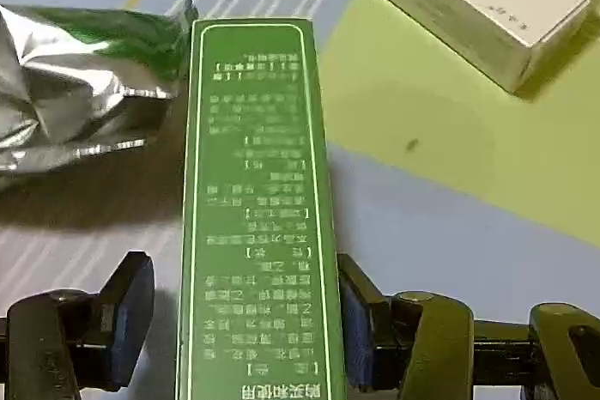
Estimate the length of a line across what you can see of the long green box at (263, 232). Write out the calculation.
True size ≈ 2.6 cm
Endpoints: (184, 232), (332, 232)
Apparent size = 332 - 184 = 148 px
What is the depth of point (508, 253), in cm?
18.1
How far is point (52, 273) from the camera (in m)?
0.178
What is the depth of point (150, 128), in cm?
16.8
